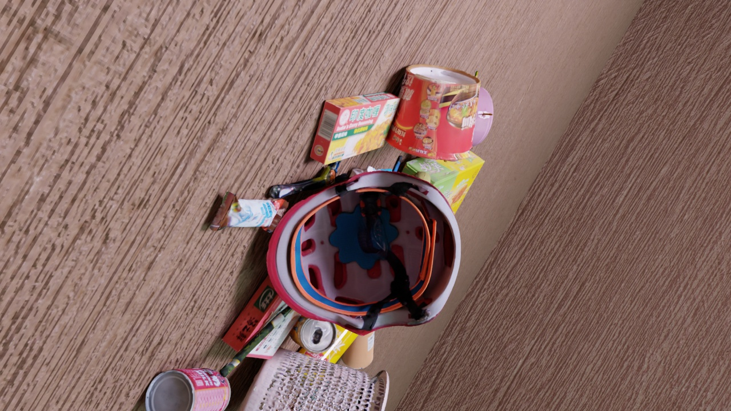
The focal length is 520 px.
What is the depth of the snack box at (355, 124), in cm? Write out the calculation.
Edges: (310, 157), (398, 97)
Real span across the view ≈ 14.1 cm
Span in the image = sqrt((398 - 310)^2 + (157 - 97)^2) = 107 px
Depth = focal length * real span / span in the image = 520 * 14.1 / 107 = 68.5 cm
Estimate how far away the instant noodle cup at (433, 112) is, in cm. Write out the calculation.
Edges: (441, 66), (425, 157)
Real span across the view ≈ 13.6 cm
Span in the image = sqrt((441 - 425)^2 + (157 - 66)^2) = 92 px
Depth = focal length * real span / span in the image = 520 * 13.6 / 92 = 76.9 cm
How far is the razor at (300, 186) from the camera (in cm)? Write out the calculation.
Edges: (266, 196), (337, 169)
Real span across the view ≈ 9.7 cm
Span in the image = sqrt((337 - 266)^2 + (196 - 169)^2) = 76 px
Depth = focal length * real span / span in the image = 520 * 9.7 / 76 = 66.4 cm
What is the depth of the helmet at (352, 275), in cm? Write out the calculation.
Edges: (265, 256), (461, 256)
Real span across the view ≈ 26.1 cm
Span in the image = 461 - 265 = 196 px
Depth = focal length * real span / span in the image = 520 * 26.1 / 196 = 69.2 cm
